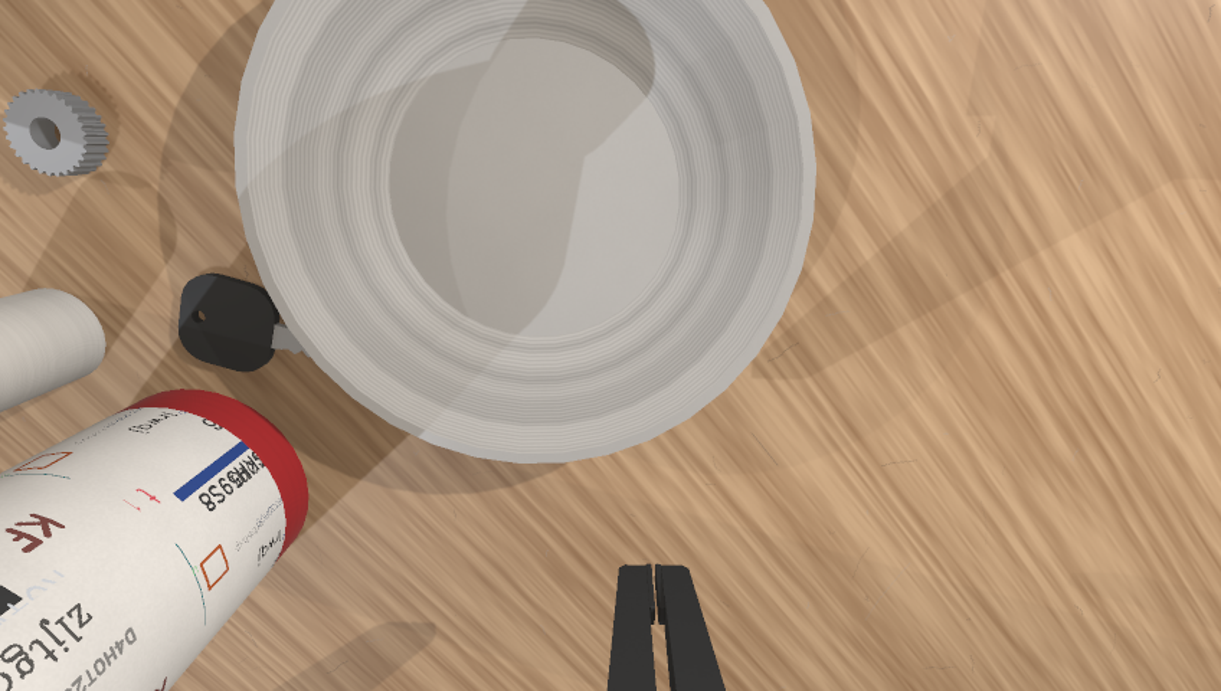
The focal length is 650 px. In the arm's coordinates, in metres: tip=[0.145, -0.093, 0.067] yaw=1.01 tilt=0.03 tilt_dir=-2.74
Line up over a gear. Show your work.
Gear: at (41, 138)
Where the gripper would land: (646, 465)
Offset right in the picture: about -0.165 m
Offset up in the picture: about 0.097 m
Picture right, in the arm's axes = (cos(yaw), sin(yaw)) = (cos(1.01), sin(1.01)) = (0.532, 0.847)
Picture up, in the arm's axes = (-sin(yaw), cos(yaw)) = (-0.847, 0.532)
Move = offset right * picture right + offset up * picture up = -0.165 * (0.532, 0.847) + 0.097 * (-0.847, 0.532) = (-0.170, -0.088) m
New position = tip + move = (0.145, -0.093) + (-0.170, -0.088) = (-0.025, -0.181) m
Distance to move = sqrt((-0.170)^2 + (-0.088)^2) = 0.191 m
Lined up to begin with (within 0.02 m)? 0.191 >= 0.02, so no
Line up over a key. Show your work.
Key: at (232, 323)
Where the gripper would land: (646, 465)
Offset right in the picture: about -0.122 m
Offset up in the picture: about 0.046 m
Picture right, in the arm's axes = (cos(yaw), sin(yaw)) = (cos(1.01), sin(1.01)) = (0.532, 0.847)
Picture up, in the arm's axes = (-sin(yaw), cos(yaw)) = (-0.847, 0.532)
Move = offset right * picture right + offset up * picture up = -0.122 * (0.532, 0.847) + 0.046 * (-0.847, 0.532) = (-0.104, -0.079) m
New position = tip + move = (0.145, -0.093) + (-0.104, -0.079) = (0.041, -0.172) m
Distance to move = sqrt((-0.104)^2 + (-0.079)^2) = 0.131 m
Lined up to begin with (within 0.02 m)? 0.131 >= 0.02, so no
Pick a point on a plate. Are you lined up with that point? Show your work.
Plate: at (526, 208)
Where the gripper would land: (646, 465)
Offset right in the picture: about -0.035 m
Offset up in the picture: about 0.080 m
Picture right, in the arm's axes = (cos(yaw), sin(yaw)) = (cos(1.01), sin(1.01)) = (0.532, 0.847)
Picture up, in the arm's axes = (-sin(yaw), cos(yaw)) = (-0.847, 0.532)
Move = offset right * picture right + offset up * picture up = -0.035 * (0.532, 0.847) + 0.080 * (-0.847, 0.532) = (-0.086, 0.013) m
New position = tip + move = (0.145, -0.093) + (-0.086, 0.013) = (0.059, -0.080) m
Distance to move = sqrt((-0.086)^2 + 0.013^2) = 0.087 m
Lined up (within 0.02 m)? 0.087 >= 0.02, so no
